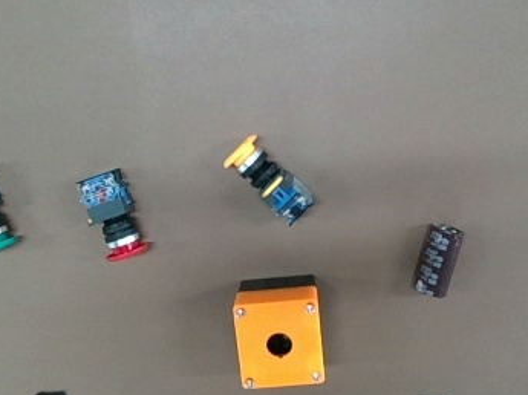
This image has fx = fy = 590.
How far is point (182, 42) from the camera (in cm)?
51.1
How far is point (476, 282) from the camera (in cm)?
55.2
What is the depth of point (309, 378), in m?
0.507
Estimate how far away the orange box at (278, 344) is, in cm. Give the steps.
Real size ≈ 9.3 cm
Opposite edges: (273, 279), (282, 386)
Size in the image = √((282 − 273)² + (386 − 279)²) = 107 px
Depth = focal length × real size ÷ size in the image = 590 × 9.3 ÷ 107 = 51.3 cm
